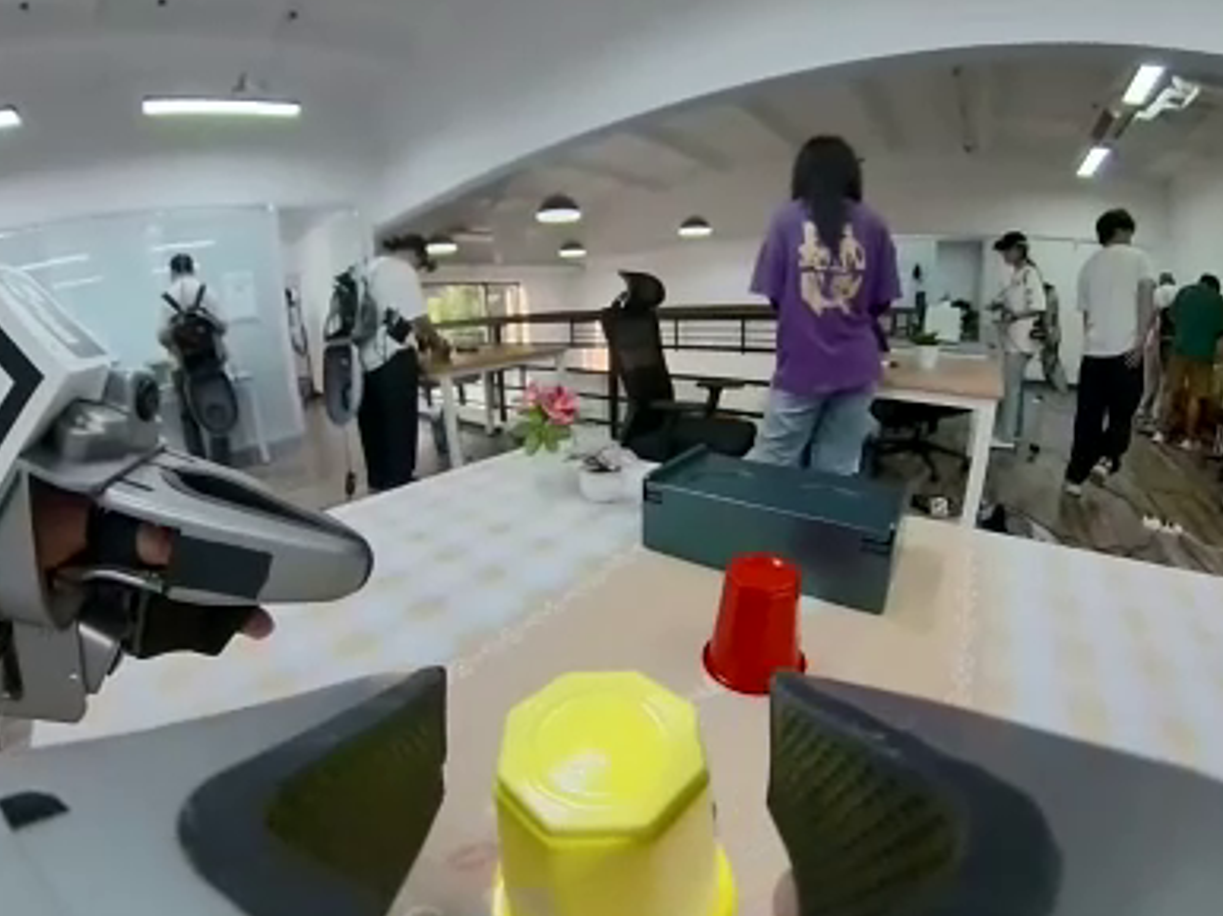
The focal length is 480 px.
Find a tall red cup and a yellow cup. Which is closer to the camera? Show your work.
Tall red cup: at (755, 641), depth ≈ 28.7 cm
Yellow cup: at (594, 762), depth ≈ 9.1 cm
Comparison: 9.1 < 28.7
Closer to the camera: yellow cup
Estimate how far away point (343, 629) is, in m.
0.367
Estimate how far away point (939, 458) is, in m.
2.626
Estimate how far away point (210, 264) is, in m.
3.215
